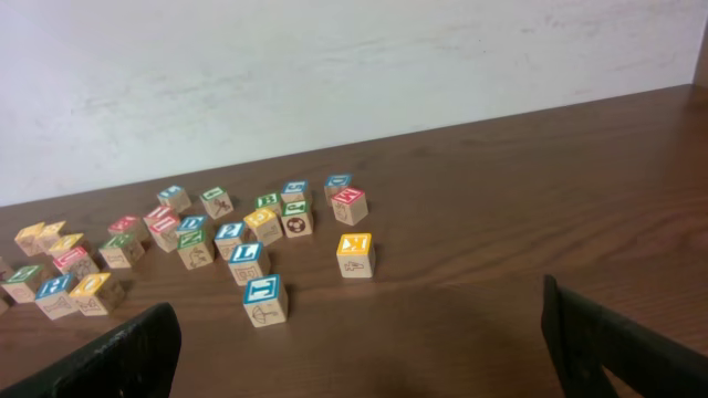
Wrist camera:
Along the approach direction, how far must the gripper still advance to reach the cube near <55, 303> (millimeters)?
211 mm from the fingertips.
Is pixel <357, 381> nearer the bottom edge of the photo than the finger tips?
Yes.
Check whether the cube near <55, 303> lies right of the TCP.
No.
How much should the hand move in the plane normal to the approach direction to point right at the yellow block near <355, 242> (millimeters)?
To line the gripper up with the yellow block near <355, 242> in its own frame, it should move 3 mm right and 109 mm down.
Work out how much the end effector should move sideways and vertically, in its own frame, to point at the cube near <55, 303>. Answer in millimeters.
To line the gripper up with the cube near <55, 303> in its own frame, it should move 302 mm left and 178 mm down.
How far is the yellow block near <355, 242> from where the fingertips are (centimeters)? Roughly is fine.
The fingertips are 25 cm from the yellow block near <355, 242>.
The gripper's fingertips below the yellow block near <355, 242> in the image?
Yes.
